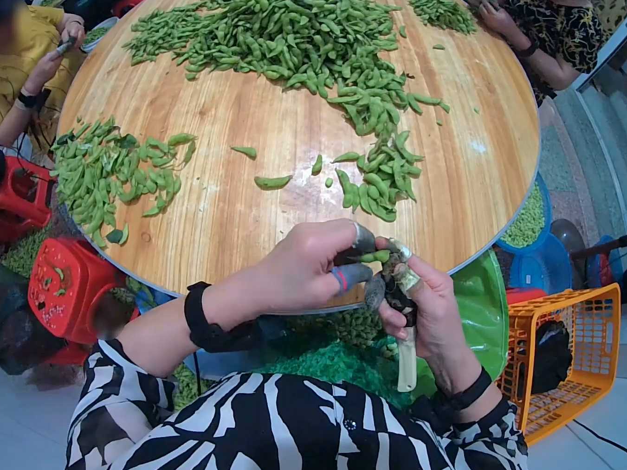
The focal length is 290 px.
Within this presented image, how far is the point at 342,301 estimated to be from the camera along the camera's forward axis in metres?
0.348

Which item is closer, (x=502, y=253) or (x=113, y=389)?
(x=113, y=389)

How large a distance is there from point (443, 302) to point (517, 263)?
95.8cm

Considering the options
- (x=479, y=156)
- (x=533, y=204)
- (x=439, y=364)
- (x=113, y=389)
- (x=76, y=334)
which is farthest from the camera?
(x=533, y=204)

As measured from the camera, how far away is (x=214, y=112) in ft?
1.365

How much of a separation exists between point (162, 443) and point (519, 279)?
3.999 feet

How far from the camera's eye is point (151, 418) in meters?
0.205

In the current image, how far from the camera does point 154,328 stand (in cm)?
23.3

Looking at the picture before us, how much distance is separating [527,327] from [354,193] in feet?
1.415

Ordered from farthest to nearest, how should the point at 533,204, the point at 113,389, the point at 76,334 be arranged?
the point at 533,204 → the point at 76,334 → the point at 113,389

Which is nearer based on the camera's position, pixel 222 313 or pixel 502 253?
pixel 222 313

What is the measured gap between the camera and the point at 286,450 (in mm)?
164

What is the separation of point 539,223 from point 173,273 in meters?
1.075

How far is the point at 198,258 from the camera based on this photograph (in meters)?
0.360

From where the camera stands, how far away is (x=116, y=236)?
0.355 m

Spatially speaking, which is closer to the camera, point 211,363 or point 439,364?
point 439,364

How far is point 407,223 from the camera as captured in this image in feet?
1.246

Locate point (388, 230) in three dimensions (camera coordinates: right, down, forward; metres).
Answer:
(0.102, -0.006, 0.377)

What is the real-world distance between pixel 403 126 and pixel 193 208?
13.55 inches

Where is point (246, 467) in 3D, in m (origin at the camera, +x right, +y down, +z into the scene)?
(-0.044, 0.156, 0.140)

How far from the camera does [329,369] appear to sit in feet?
1.074

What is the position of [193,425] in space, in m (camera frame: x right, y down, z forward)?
(-0.098, 0.156, 0.180)

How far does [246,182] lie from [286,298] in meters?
0.205
